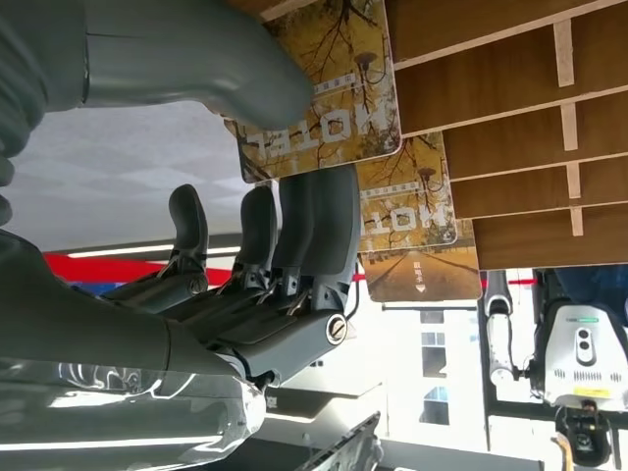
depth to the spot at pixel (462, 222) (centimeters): 18.2
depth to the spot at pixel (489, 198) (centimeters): 16.2
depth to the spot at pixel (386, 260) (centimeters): 20.4
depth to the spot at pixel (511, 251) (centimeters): 18.1
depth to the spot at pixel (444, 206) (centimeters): 14.8
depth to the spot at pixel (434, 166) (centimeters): 14.8
